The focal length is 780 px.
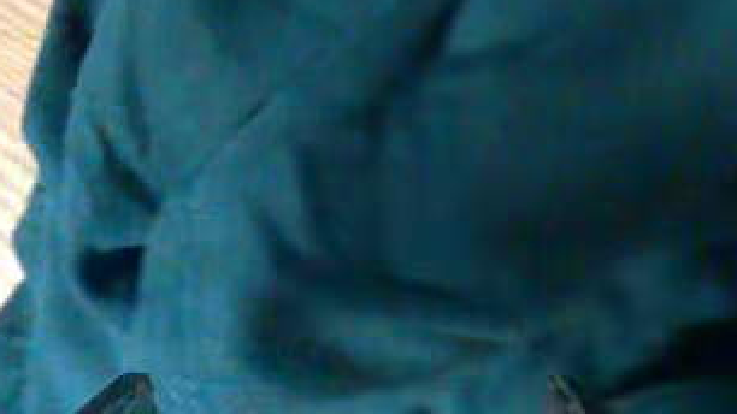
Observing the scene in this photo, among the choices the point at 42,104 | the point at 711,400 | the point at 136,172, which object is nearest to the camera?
the point at 711,400

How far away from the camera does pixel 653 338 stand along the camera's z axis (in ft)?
0.492

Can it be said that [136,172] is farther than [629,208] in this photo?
Yes

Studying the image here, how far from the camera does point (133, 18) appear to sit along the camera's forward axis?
168 millimetres

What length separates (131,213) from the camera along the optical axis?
0.176m

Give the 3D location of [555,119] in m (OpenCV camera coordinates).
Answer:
(0.036, -0.017, 0.152)

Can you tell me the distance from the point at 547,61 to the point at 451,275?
0.152 feet

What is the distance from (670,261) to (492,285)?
0.033 m

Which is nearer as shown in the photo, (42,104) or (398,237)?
(398,237)

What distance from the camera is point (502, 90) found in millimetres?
155

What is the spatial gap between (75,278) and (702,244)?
134 mm

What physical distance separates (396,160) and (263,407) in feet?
0.182

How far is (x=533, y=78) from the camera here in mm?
154

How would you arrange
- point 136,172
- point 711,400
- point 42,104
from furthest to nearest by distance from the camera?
point 42,104 → point 136,172 → point 711,400

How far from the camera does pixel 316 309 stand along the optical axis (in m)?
0.155

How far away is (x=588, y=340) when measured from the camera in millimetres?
152

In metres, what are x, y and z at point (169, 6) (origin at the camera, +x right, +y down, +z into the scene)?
(-0.043, -0.043, 0.164)

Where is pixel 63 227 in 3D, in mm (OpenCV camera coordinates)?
(-72, 5, 183)

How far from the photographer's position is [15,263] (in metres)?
0.238

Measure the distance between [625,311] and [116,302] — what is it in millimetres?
109

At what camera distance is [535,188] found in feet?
0.502

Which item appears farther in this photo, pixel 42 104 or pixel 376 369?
pixel 42 104
